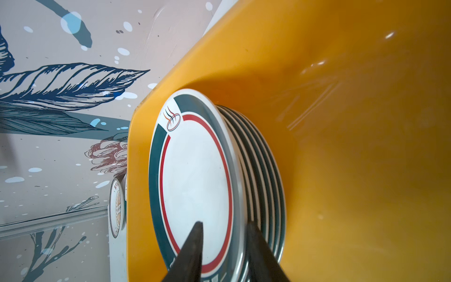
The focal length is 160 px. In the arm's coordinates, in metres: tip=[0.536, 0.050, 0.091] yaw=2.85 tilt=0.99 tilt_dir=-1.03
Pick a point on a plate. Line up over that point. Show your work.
Plate: pixel (196, 185)
Where the gripper would land: (231, 225)
Gap right in the image ~ -0.062 m
Gap up in the image ~ 0.016 m
Image right, in the arm's axes = (cos(yaw), sin(yaw)) = (cos(2.85), sin(2.85)) = (-0.958, 0.287)
Image up, in the arm's axes = (-sin(yaw), cos(yaw)) = (-0.287, -0.958)
Move = gap right * image right + gap up * image up = -0.062 * (-0.958, 0.287) + 0.016 * (-0.287, -0.958) = (0.055, -0.033) m
New position = tip + move = (0.536, 0.050) + (0.055, -0.033) = (0.591, 0.017) m
Length of the move = sqrt(0.055**2 + (-0.033)**2) = 0.064 m
Lined up before moving (within 0.02 m)? 0.064 >= 0.02, so no
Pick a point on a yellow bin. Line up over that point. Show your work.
Yellow bin: pixel (334, 72)
Where the gripper would land: (231, 225)
Gap right in the image ~ 0.049 m
Gap up in the image ~ 0.095 m
Image right, in the arm's axes = (cos(yaw), sin(yaw)) = (cos(2.85), sin(2.85)) = (-0.958, 0.287)
Image up, in the arm's axes = (-sin(yaw), cos(yaw)) = (-0.287, -0.958)
Move = gap right * image right + gap up * image up = 0.049 * (-0.958, 0.287) + 0.095 * (-0.287, -0.958) = (-0.074, -0.077) m
New position = tip + move = (0.536, 0.050) + (-0.074, -0.077) = (0.462, -0.027) m
Length of the move = sqrt((-0.074)**2 + (-0.077)**2) = 0.107 m
Lined up before moving (within 0.02 m)? 0.107 >= 0.02, so no
